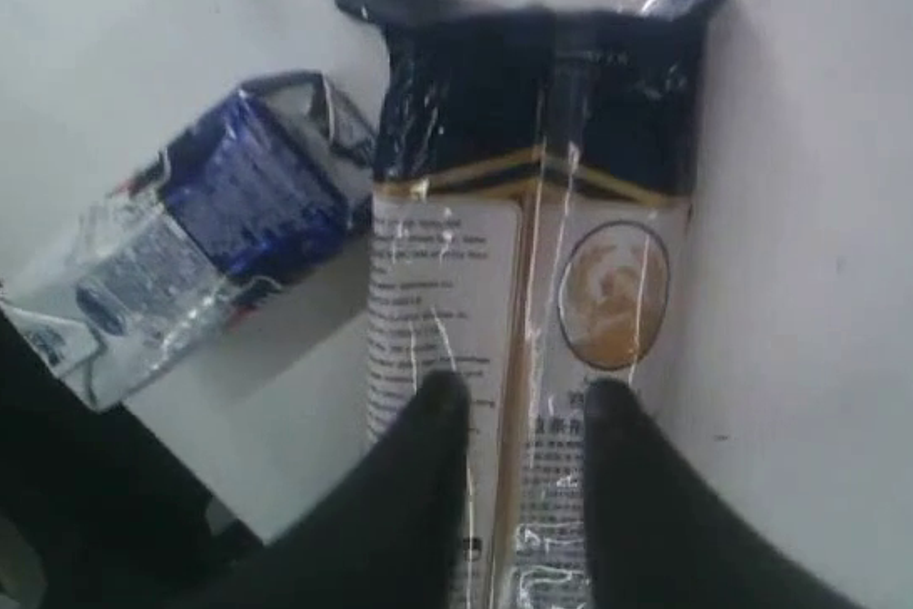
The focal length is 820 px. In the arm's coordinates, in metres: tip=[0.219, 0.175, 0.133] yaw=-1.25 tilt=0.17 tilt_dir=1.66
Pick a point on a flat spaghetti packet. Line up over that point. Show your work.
Flat spaghetti packet: pixel (532, 256)
Spot straight below the gripper: (582, 233)
Gap right in the image ≈ -0.012 m
Gap up in the image ≈ -0.007 m
Image right, in the arm's axes = (cos(yaw), sin(yaw)) = (cos(-1.25), sin(-1.25)) = (0.315, -0.949)
Image up, in the arm's axes = (-sin(yaw), cos(yaw)) = (0.949, 0.315)
Move = gap right * image right + gap up * image up = -0.012 * (0.315, -0.949) + (-0.007) * (0.949, 0.315) = (-0.010, 0.009) m
New position = tip + move = (0.219, 0.175) + (-0.010, 0.009) = (0.209, 0.184) m
Distance to move = sqrt((-0.010)^2 + 0.009^2) = 0.013 m
Already lined up (within 0.02 m)? 0.013 < 0.02, so yes
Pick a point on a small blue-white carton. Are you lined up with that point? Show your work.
Small blue-white carton: pixel (204, 231)
Spot straight below the gripper: (582, 233)
Gap right in the image ≈ -0.089 m
Gap up in the image ≈ 0.001 m
Image right, in the arm's axes = (cos(yaw), sin(yaw)) = (cos(-1.25), sin(-1.25)) = (0.315, -0.949)
Image up, in the arm's axes = (-sin(yaw), cos(yaw)) = (0.949, 0.315)
Move = gap right * image right + gap up * image up = -0.089 * (0.315, -0.949) + 0.001 * (0.949, 0.315) = (-0.027, 0.085) m
New position = tip + move = (0.219, 0.175) + (-0.027, 0.085) = (0.192, 0.260) m
Distance to move = sqrt((-0.027)^2 + 0.085^2) = 0.089 m
Lined up (within 0.02 m)? 0.089 >= 0.02, so no
